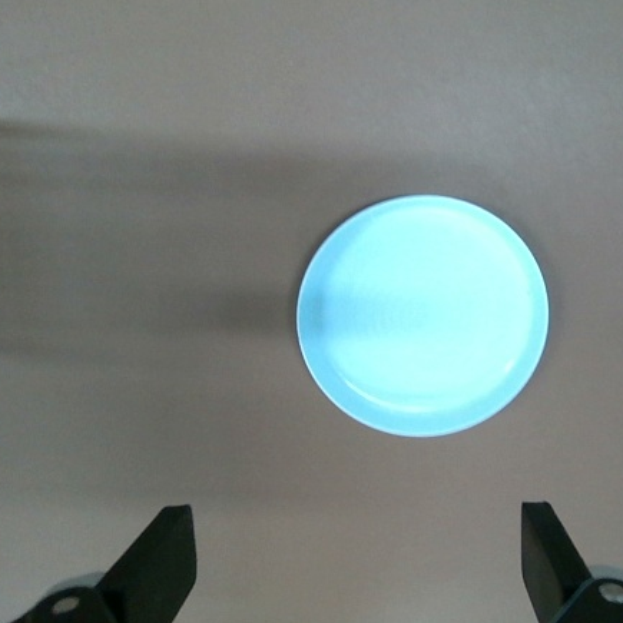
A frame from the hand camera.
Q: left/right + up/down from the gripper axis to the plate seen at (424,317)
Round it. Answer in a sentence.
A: Go 4 cm to the right and 3 cm up.
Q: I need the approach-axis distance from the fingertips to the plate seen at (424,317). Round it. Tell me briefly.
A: 25 cm along the approach axis.
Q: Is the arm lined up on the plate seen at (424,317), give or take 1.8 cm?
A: nope
